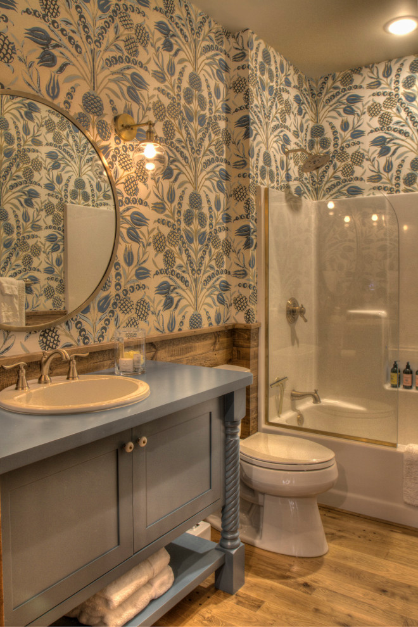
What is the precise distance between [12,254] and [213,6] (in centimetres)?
174

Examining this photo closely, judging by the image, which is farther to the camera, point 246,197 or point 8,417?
point 246,197

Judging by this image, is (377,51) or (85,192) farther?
(377,51)

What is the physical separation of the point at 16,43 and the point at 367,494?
8.18 ft

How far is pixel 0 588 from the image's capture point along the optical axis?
1.02 meters

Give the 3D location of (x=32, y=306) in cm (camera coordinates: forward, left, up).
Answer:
(169, 62, 2)

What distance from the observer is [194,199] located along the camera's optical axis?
2482 mm

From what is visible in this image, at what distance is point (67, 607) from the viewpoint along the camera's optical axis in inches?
48.1

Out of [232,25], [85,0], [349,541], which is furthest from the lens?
[232,25]

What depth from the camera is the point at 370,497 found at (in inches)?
97.2

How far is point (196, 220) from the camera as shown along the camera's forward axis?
250 cm

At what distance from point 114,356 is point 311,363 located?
1249 millimetres

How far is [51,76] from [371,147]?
223 centimetres

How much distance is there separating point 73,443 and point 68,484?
137mm

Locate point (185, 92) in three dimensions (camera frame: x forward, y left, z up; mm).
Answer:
(2398, 118, 1099)

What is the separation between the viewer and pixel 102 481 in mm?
1307

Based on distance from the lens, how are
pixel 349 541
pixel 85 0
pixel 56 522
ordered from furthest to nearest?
pixel 349 541 → pixel 85 0 → pixel 56 522

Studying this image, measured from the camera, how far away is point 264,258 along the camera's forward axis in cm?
273

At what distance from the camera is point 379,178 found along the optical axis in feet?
10.5

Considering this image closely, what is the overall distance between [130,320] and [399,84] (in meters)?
2.39

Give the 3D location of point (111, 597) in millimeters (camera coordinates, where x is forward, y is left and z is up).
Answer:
(1397, 283, -822)

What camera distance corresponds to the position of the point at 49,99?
173 centimetres

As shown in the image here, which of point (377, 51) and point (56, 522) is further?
point (377, 51)
